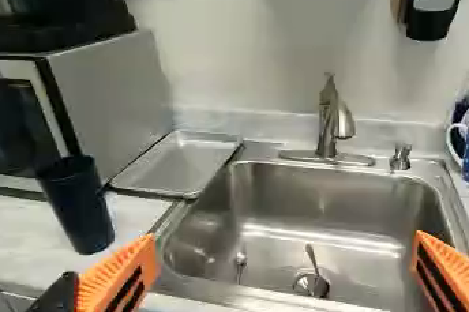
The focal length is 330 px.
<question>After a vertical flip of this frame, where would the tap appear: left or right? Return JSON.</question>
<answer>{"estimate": "right"}</answer>
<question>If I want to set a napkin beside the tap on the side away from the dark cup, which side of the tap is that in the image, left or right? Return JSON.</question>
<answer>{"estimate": "right"}</answer>
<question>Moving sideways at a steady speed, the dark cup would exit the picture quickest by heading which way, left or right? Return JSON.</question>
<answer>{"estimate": "left"}</answer>
